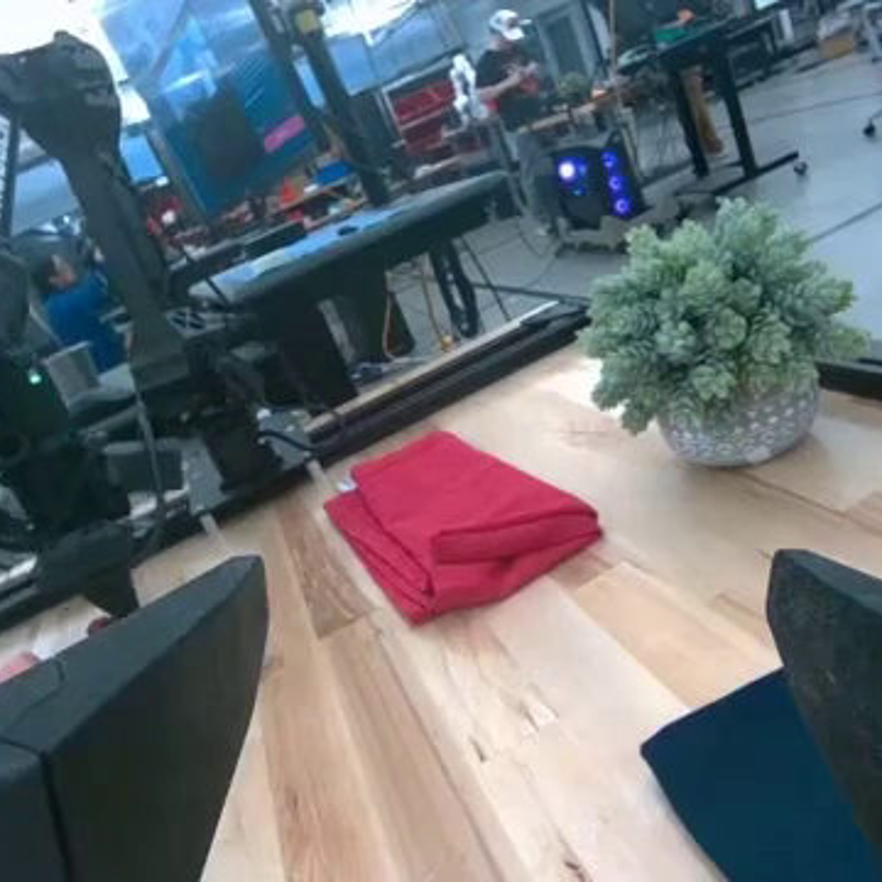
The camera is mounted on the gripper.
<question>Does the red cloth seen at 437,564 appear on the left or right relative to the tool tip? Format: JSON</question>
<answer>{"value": "left"}</answer>
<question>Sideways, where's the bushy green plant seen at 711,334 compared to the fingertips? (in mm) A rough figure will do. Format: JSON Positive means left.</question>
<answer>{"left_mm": -124}</answer>
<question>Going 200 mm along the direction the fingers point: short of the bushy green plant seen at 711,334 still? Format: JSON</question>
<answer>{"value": true}</answer>
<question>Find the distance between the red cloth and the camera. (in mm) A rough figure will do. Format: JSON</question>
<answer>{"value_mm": 459}</answer>
